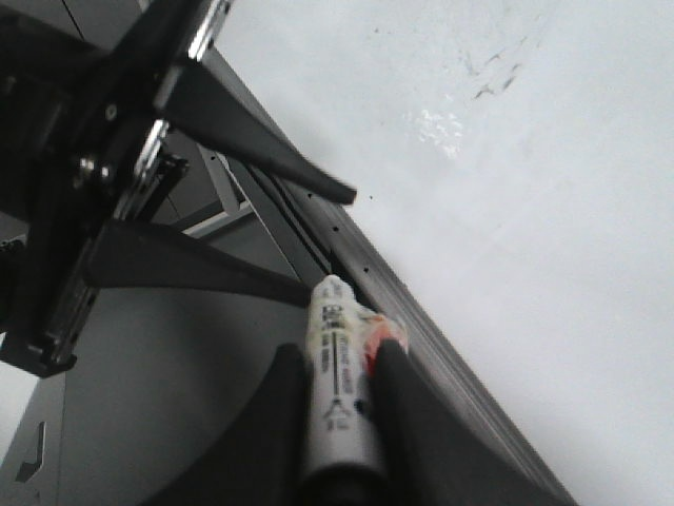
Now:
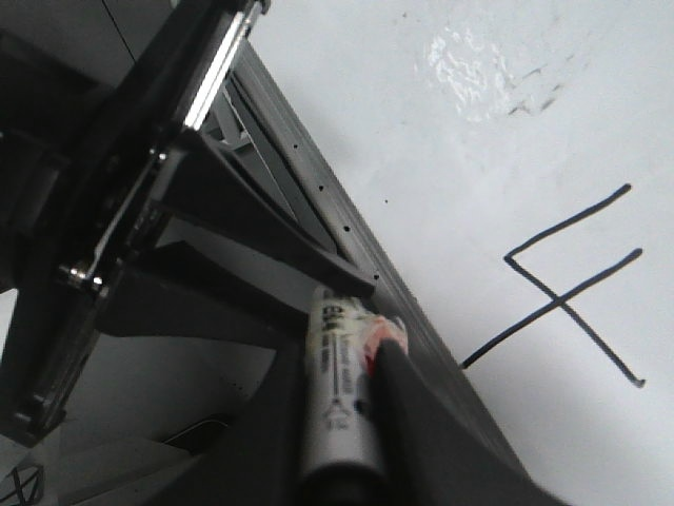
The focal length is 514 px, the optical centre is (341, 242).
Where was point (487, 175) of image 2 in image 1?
[460, 155]
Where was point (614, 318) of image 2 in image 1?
[592, 267]
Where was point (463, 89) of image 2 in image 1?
[433, 83]
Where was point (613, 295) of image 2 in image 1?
[588, 245]
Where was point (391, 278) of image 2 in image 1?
[382, 271]
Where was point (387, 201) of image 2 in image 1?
[371, 197]
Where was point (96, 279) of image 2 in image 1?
moved
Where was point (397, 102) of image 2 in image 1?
[375, 106]
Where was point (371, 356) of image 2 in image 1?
on the gripper
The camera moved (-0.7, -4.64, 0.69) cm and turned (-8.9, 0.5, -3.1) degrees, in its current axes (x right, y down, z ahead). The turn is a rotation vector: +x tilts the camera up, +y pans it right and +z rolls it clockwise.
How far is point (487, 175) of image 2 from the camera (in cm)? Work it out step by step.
In image 1: (460, 155)
Lens distortion: small
With the camera's turn undone = (460, 155) rotated by (8.9, -0.5, 3.1) degrees = (467, 77)
Parallax in y = 77 - 175 = -98 px
Pixels from centre = 77 - 242 = -165 px
Depth = (focal length * move down - pixels from centre * move ahead) / parallax = (514 * (-4.64) - (-165) * 0.69) / (-98) = (-2384.96 - (-113.85)) / (-98) = -2271.11 / (-98) = 23.2 cm
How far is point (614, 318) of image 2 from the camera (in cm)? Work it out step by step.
In image 1: (592, 267)
Lens distortion: small
With the camera's turn undone = (592, 267) rotated by (8.9, -0.5, 3.1) degrees = (588, 200)
Parallax in y = 200 - 318 = -118 px
Pixels from centre = 200 - 242 = -42 px
Depth = (focal length * move down - pixels from centre * move ahead) / parallax = (514 * (-4.64) - (-42) * 0.69) / (-118) = (-2384.96 - (-28.98)) / (-118) = -2355.98 / (-118) = 20.0 cm
